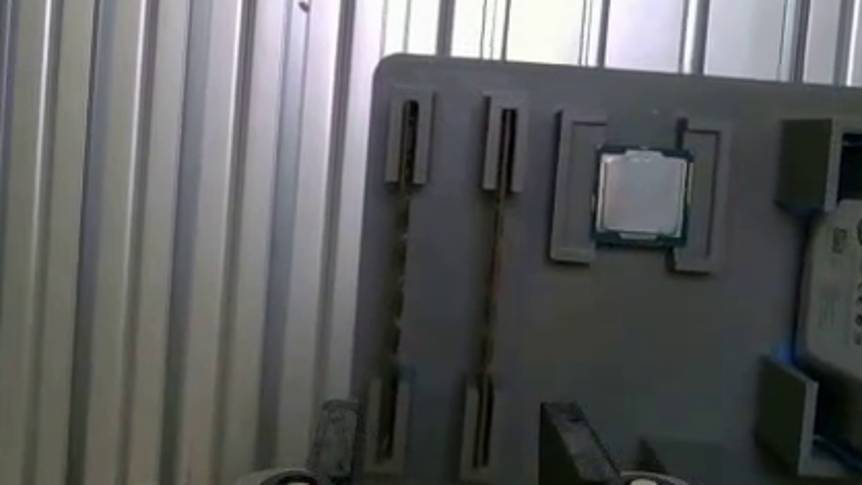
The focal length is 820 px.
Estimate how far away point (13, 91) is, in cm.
33.3
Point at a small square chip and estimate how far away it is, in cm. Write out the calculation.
Location: (642, 195)
Opposite edges: (639, 244), (645, 149)
Apparent size = sqrt((645 - 639)^2 + (244 - 149)^2) = 95 px
Actual size ≈ 3.6 cm
Depth = focal length * actual size / apparent size = 820 * 3.6 / 95 = 31.1 cm
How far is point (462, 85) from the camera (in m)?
0.317
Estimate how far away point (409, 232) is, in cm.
32.1
